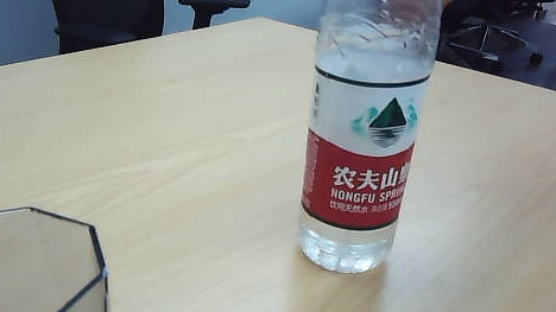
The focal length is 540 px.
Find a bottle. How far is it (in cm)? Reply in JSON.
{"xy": [379, 21], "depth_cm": 26.7}
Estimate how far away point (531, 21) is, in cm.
385.5
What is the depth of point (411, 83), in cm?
28.2
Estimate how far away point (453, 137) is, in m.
0.548
